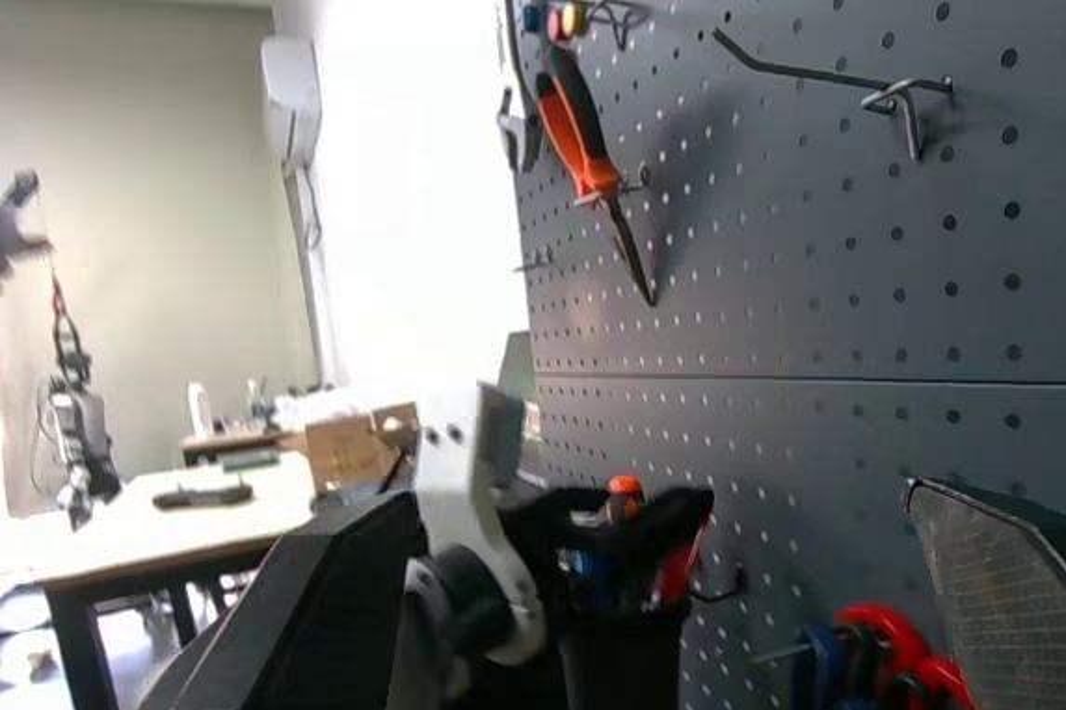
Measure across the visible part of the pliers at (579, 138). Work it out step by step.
True size: about 15.2 cm
Edge pixels: (545, 53), (641, 295)
Size in the image = sqrt((641 - 545)^2 + (295 - 53)^2) = 260 px
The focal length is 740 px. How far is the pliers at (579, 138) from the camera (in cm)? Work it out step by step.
Depth = focal length * true size / size in the image = 740 * 15.2 / 260 = 43.3 cm
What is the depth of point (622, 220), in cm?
45.9
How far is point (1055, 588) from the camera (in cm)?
7.4
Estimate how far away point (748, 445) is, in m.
0.397
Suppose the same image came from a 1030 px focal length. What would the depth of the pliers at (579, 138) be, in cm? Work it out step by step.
Depth = focal length * true size / size in the image = 1030 * 15.2 / 260 = 60.2 cm
